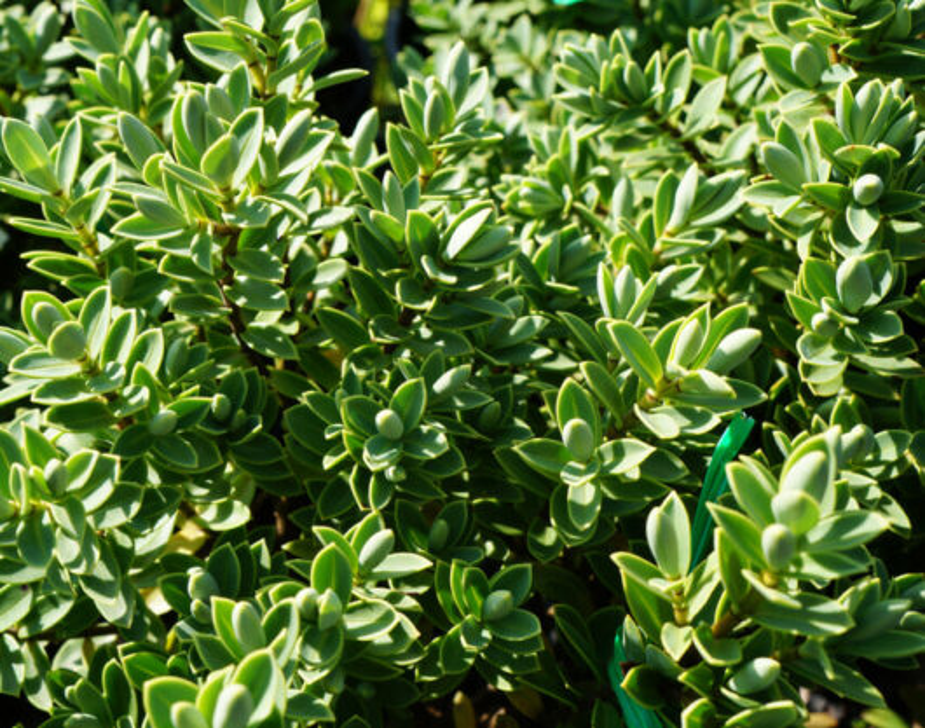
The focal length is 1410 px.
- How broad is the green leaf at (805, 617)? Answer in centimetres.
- 0.8 cm
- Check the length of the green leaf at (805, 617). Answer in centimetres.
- 2.0 cm
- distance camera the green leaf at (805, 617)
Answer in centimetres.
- 28.3 cm
